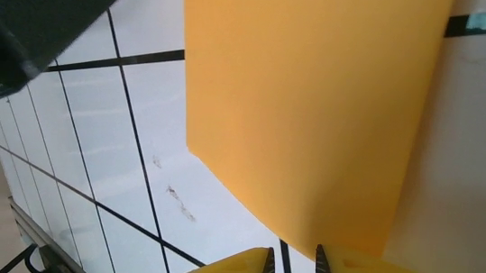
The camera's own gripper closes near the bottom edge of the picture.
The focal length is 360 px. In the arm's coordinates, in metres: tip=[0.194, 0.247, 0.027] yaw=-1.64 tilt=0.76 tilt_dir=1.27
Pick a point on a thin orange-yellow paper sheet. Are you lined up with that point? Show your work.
Thin orange-yellow paper sheet: at (317, 12)
Spot straight below the gripper: (337, 234)
Error right in the picture ≈ -0.005 m
Error up in the picture ≈ 0.063 m
Picture right, in the arm's axes = (cos(yaw), sin(yaw)) = (cos(-1.64), sin(-1.64)) = (-0.069, -0.998)
Picture up, in the arm's axes = (-sin(yaw), cos(yaw)) = (0.998, -0.069)
Move = error right × picture right + error up × picture up = -0.005 × (-0.069, -0.998) + 0.063 × (0.998, -0.069) = (0.063, 0.001) m
Target = tip + move = (0.194, 0.247) + (0.063, 0.001) = (0.257, 0.248) m
Distance to move = √(0.063² + 0.001²) = 0.063 m
Lined up (within 0.02 m)? 0.063 ≥ 0.02, so no
